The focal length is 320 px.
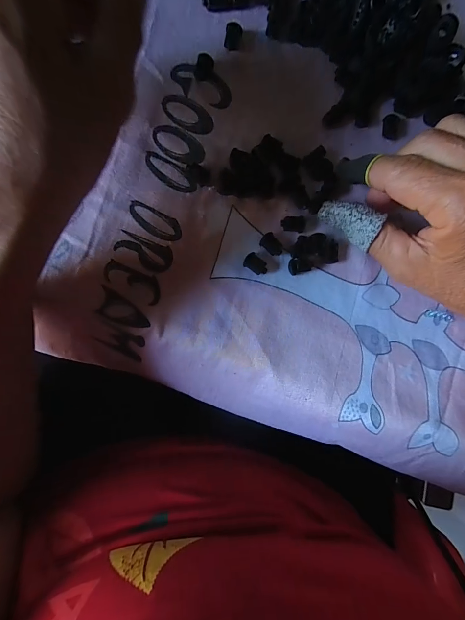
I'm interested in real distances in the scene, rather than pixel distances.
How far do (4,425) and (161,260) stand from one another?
0.428 feet

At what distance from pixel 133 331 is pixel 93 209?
0.078 m

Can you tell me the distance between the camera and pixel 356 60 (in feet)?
0.706

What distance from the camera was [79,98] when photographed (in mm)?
124

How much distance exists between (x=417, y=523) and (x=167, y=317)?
0.927 ft

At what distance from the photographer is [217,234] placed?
207 mm

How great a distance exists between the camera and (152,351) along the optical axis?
8.04 inches

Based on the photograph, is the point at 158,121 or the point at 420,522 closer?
the point at 158,121

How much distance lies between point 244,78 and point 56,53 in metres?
0.135

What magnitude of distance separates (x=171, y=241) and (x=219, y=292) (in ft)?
0.145

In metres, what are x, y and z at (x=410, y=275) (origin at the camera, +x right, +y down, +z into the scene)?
(0.107, -0.020, 0.191)

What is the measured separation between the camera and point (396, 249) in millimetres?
189

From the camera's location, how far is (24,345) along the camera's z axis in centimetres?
18.2

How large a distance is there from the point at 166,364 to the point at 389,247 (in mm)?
157

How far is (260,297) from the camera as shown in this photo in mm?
208

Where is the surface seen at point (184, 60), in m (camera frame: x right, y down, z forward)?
(-0.031, -0.162, 0.207)

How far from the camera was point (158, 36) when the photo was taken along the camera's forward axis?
0.204 metres

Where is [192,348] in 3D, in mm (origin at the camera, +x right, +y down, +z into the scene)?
(-25, 24, 202)

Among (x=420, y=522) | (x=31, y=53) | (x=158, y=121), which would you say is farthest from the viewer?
(x=420, y=522)

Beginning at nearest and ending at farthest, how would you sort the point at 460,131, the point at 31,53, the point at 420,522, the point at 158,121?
the point at 31,53 < the point at 460,131 < the point at 158,121 < the point at 420,522

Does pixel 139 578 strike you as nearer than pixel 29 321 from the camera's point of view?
Yes

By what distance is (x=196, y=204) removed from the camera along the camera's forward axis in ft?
0.673

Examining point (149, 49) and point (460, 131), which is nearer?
point (460, 131)
